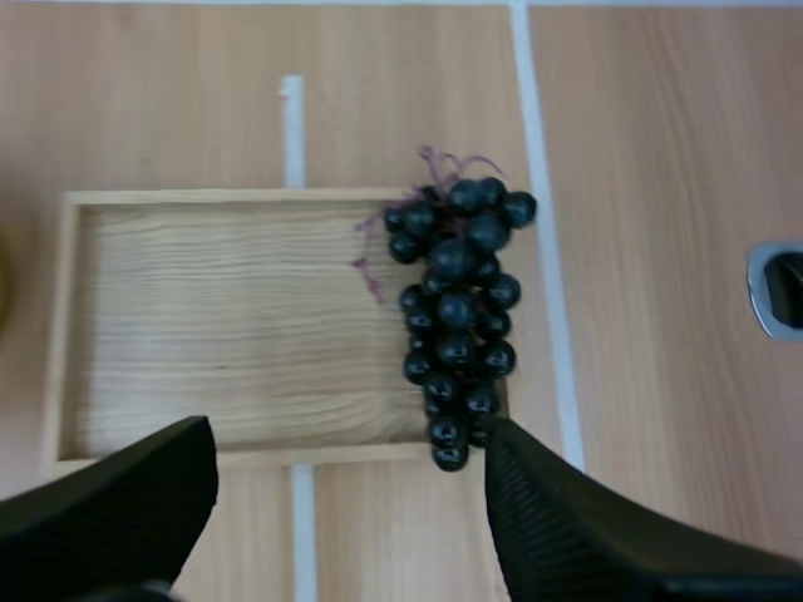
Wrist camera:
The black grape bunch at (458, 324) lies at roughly 248 mm from the camera.
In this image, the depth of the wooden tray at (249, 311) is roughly 292 mm.
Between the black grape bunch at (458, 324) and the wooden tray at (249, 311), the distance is 128 mm.
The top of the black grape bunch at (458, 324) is 67 mm above the work surface.
